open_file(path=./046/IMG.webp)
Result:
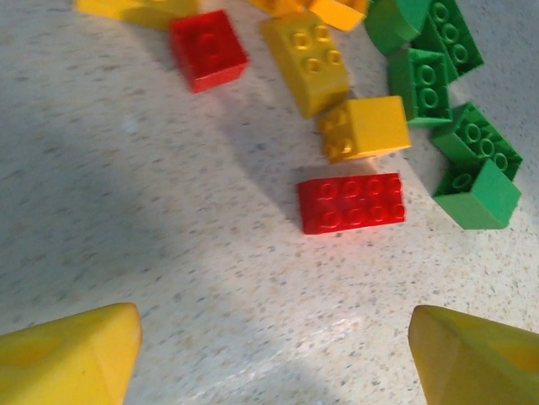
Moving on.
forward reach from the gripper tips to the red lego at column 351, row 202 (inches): 4.1
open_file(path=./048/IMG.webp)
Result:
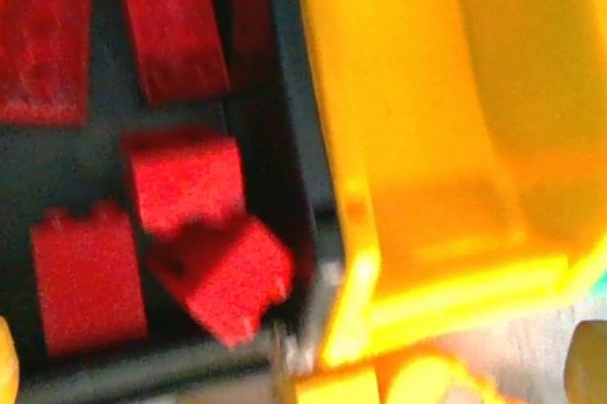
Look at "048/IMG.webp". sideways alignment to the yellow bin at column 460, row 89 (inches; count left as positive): -3.1
